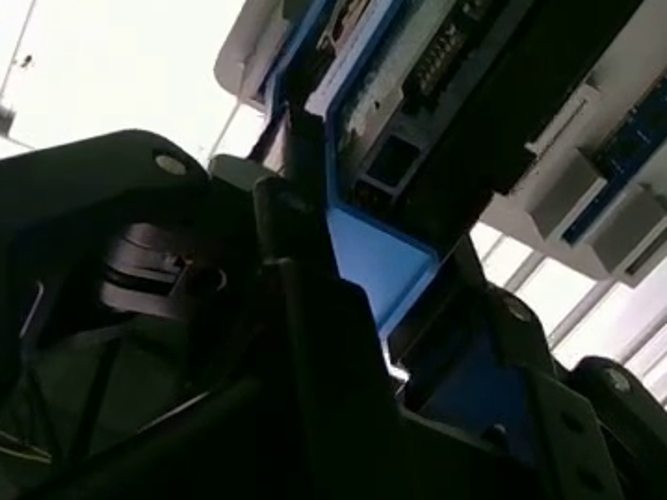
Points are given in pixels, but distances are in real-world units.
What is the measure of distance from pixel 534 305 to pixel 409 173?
0.255 metres

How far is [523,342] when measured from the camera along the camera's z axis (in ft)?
0.399

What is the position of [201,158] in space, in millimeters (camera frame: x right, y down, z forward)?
(-56, -39, 313)

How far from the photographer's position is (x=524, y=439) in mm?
98

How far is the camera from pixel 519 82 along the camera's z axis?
0.386ft

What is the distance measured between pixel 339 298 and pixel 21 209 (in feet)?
0.135

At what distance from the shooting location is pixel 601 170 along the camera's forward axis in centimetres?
30.0

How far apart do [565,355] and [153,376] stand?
3.759 ft

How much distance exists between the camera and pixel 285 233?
110mm

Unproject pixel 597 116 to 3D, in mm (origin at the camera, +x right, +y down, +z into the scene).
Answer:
(107, -55, 300)

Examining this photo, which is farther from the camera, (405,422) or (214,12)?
(214,12)

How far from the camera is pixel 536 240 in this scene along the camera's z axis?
0.331 m

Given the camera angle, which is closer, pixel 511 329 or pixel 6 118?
pixel 511 329

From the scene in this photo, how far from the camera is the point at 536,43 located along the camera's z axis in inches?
4.49

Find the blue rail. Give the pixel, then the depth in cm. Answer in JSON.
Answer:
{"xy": [379, 264], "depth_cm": 12.8}

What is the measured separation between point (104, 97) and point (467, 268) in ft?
0.684

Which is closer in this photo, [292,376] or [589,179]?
[292,376]

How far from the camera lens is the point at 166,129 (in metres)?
0.306
